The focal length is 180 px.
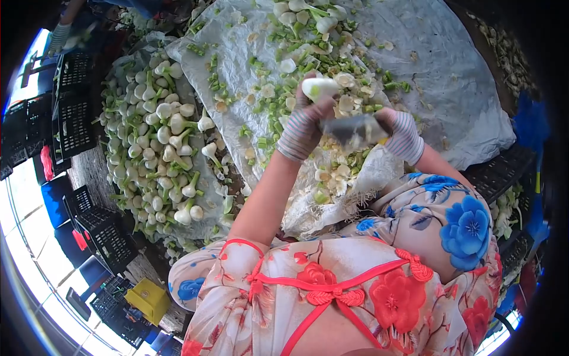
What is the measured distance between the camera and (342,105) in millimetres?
396

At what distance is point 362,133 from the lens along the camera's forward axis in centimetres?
22.2

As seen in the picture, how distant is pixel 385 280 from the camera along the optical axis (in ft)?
0.436

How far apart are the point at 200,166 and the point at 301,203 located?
0.368m

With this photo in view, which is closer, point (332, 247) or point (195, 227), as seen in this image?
point (332, 247)

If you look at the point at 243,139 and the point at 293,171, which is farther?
the point at 243,139

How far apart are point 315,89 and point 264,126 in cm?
27.2

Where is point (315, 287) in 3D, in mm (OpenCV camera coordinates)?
(43, 116, 175)

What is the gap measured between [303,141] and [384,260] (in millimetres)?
205

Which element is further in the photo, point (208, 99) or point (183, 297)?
point (208, 99)

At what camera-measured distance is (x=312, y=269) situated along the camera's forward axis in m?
0.198

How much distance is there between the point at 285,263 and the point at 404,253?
14.0 cm

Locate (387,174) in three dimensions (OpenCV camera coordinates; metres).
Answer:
(0.284, -0.019, 0.407)

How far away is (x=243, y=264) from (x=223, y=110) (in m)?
0.438

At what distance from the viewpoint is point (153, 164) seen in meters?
0.534

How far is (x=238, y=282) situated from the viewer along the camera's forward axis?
20.8cm

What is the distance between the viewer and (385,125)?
0.822 feet

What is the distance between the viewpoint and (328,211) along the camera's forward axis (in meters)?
0.420

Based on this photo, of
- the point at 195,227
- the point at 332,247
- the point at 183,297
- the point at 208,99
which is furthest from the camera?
the point at 195,227

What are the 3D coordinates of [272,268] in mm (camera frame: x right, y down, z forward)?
(-6, 109, 213)

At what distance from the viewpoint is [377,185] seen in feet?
1.282

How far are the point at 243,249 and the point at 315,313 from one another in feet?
0.500

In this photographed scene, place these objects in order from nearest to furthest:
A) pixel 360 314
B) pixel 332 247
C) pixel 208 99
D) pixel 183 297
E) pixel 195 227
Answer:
pixel 360 314 < pixel 332 247 < pixel 183 297 < pixel 208 99 < pixel 195 227
